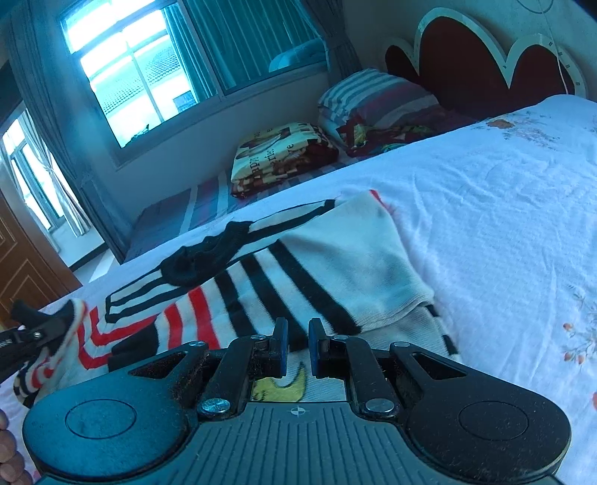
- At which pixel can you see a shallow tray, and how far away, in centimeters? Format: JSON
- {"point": null, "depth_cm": null}
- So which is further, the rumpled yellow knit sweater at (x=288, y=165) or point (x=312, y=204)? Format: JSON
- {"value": null}
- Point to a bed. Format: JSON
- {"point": [503, 209]}
